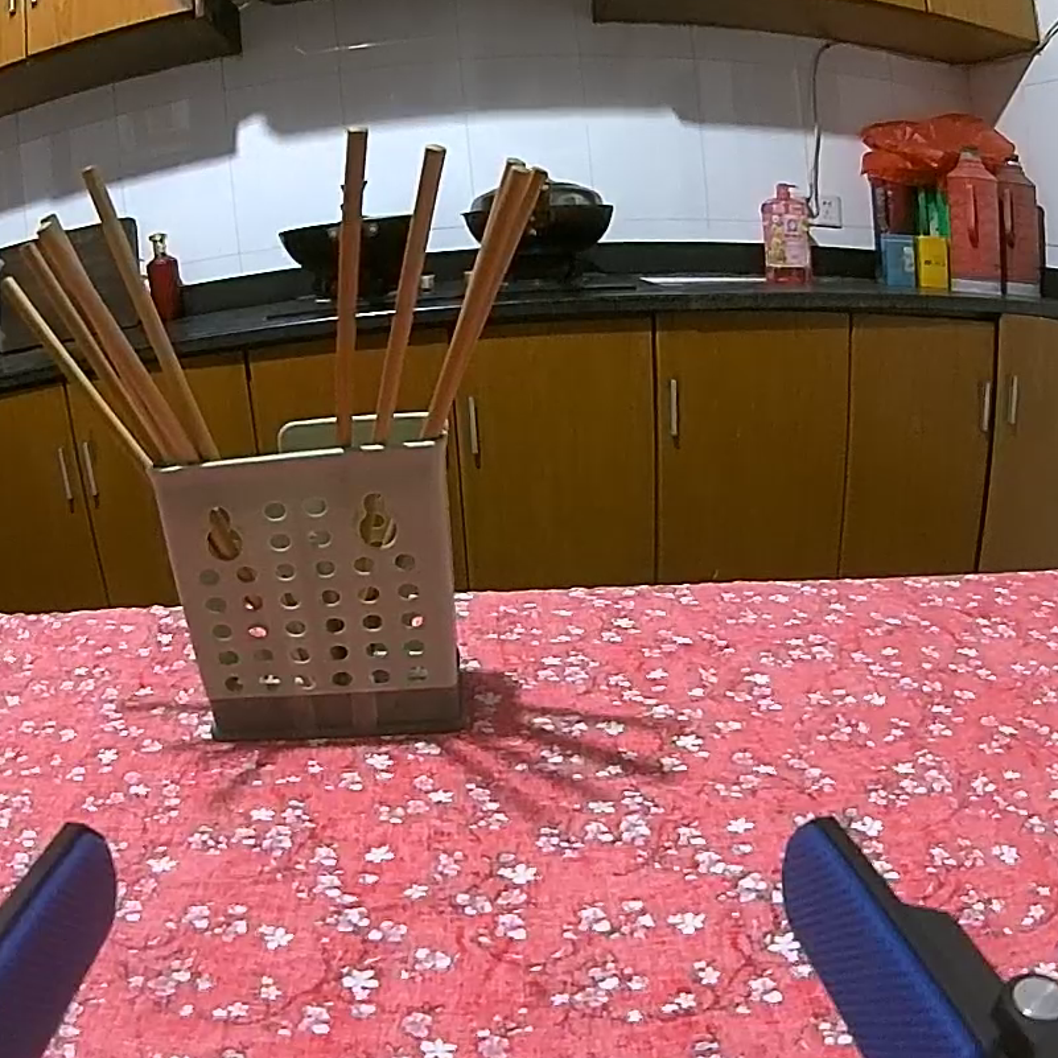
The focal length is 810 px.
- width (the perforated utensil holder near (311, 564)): 13 centimetres
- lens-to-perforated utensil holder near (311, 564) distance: 36 centimetres
